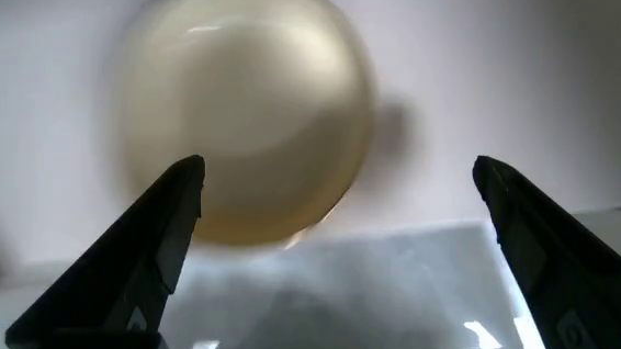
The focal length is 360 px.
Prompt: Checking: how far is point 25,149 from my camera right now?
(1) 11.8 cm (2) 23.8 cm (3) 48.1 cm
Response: (2) 23.8 cm

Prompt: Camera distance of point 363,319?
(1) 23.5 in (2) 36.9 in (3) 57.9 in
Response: (1) 23.5 in

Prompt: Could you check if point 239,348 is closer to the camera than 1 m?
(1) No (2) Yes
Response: (2) Yes

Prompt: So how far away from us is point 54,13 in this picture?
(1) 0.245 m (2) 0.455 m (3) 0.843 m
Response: (1) 0.245 m

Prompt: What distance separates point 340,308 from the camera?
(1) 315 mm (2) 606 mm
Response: (2) 606 mm

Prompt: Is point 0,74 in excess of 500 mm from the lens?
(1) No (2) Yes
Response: (1) No

